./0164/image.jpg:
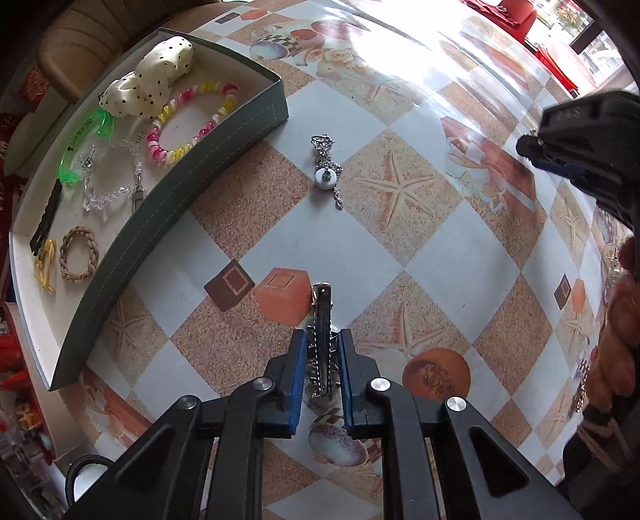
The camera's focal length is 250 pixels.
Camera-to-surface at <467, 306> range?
13.0 cm
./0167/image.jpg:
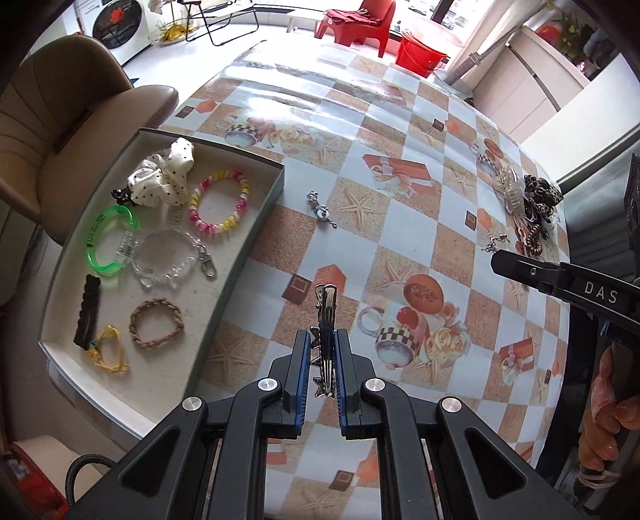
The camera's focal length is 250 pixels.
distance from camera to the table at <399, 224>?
26.9 cm
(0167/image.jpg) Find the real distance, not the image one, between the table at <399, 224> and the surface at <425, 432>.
23.9 cm
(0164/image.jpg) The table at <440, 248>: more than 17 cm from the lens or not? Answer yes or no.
No
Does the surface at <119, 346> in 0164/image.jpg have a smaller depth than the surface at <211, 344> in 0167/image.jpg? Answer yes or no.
Yes
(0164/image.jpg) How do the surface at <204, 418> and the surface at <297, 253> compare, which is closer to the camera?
The surface at <204, 418>
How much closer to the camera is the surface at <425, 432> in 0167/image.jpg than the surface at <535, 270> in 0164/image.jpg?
6.9 cm
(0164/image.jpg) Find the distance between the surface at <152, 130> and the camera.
12.4 cm
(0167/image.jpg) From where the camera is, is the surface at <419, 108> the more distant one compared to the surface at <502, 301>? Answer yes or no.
Yes
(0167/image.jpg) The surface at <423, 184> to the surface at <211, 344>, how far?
31.1 cm
